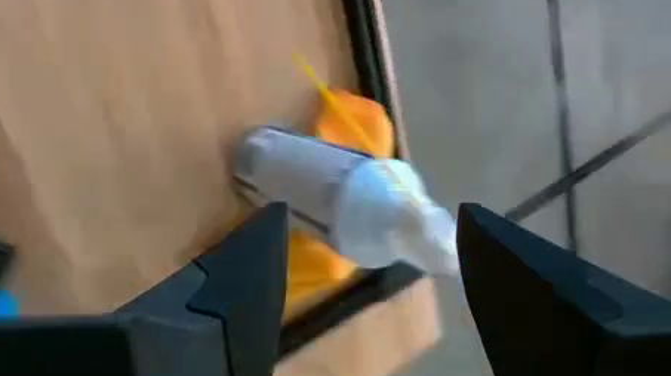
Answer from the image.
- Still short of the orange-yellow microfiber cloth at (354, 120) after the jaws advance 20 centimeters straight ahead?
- Yes
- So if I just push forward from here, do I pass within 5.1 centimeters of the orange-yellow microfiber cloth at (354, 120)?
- No
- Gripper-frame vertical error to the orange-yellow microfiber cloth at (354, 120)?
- 7.4 centimeters down
